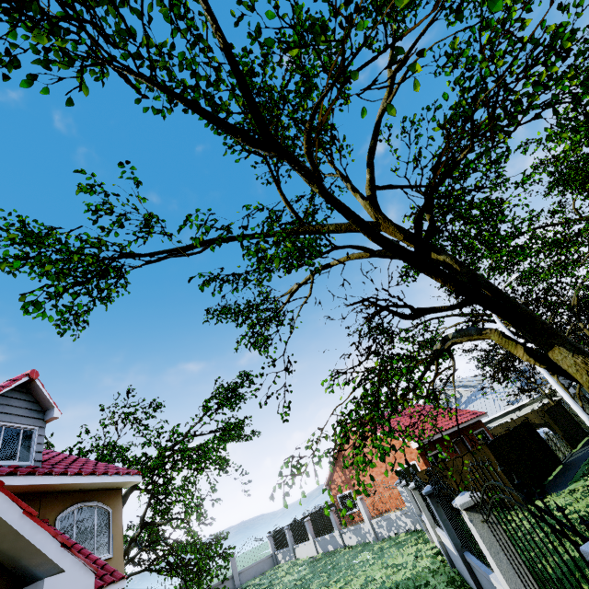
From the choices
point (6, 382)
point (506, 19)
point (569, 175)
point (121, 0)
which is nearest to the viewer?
point (121, 0)

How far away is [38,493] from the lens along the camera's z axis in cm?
842

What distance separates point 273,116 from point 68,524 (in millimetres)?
12920

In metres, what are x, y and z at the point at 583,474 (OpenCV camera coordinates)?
(12.68, 7.88, 12.91)

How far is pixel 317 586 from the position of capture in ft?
46.2

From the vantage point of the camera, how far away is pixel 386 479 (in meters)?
20.7

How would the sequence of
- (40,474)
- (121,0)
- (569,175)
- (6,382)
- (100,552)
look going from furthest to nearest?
(569,175) > (100,552) > (6,382) > (40,474) > (121,0)

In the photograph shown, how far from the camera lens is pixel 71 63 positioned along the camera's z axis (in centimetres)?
329

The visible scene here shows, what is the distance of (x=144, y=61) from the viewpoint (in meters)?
3.77

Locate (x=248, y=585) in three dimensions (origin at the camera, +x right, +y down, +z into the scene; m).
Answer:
(-3.61, 23.06, 23.31)

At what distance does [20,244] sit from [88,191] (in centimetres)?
157

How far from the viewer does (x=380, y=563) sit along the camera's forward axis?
1290 cm

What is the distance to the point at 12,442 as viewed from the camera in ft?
27.6

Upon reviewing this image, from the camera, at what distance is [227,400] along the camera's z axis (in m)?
28.9

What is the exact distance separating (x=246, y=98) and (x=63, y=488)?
11.7m

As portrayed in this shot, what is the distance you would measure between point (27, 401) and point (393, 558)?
1542 cm

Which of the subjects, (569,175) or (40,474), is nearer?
(40,474)

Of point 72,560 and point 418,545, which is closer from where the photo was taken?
point 72,560

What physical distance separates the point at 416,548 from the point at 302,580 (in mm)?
7797

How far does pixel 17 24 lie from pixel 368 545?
79.5ft

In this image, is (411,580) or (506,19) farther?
(411,580)

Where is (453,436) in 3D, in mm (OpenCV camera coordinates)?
(11775, 10546, 21844)

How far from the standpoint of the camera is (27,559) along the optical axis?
2.33 meters
